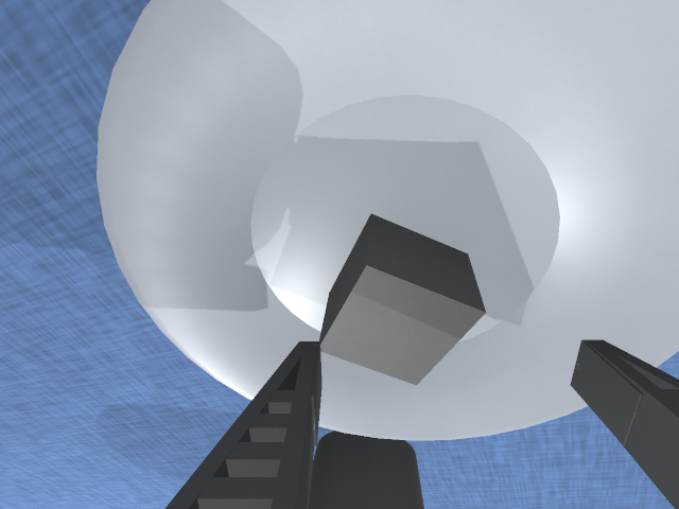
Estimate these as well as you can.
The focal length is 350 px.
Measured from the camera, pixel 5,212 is 11.8 centimetres away.
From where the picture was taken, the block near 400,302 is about 8.4 centimetres away.
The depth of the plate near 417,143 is 8.5 centimetres.
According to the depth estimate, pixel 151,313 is 11.0 centimetres from the camera.
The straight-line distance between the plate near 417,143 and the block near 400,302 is 3.8 centimetres.
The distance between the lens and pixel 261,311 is 12.1 centimetres.
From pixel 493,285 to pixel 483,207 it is 2.8 centimetres.
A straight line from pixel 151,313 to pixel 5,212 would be 6.2 centimetres long.
